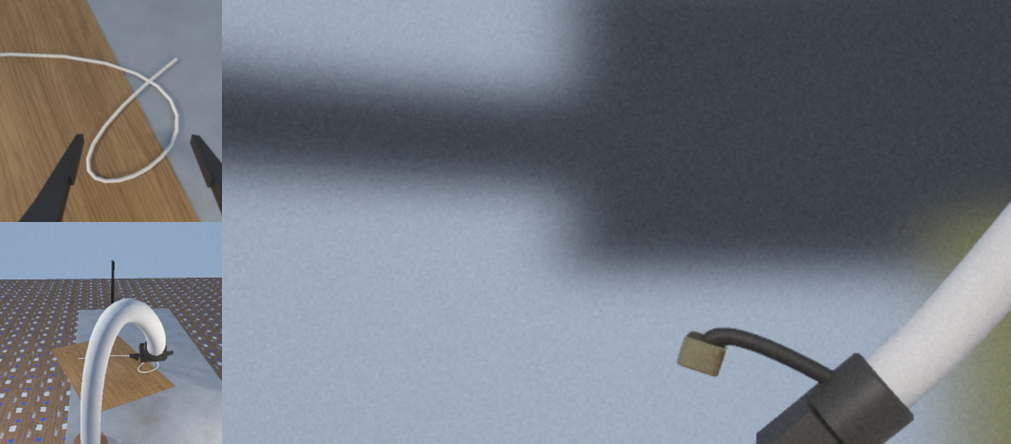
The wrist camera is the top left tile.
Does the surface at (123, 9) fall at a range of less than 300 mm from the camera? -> Yes.
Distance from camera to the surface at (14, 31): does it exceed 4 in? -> Yes.
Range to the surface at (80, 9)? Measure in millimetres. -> 235
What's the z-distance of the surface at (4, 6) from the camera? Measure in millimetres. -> 233
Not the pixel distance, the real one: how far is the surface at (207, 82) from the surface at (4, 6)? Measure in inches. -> 9.2
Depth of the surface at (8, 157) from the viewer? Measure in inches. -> 7.4
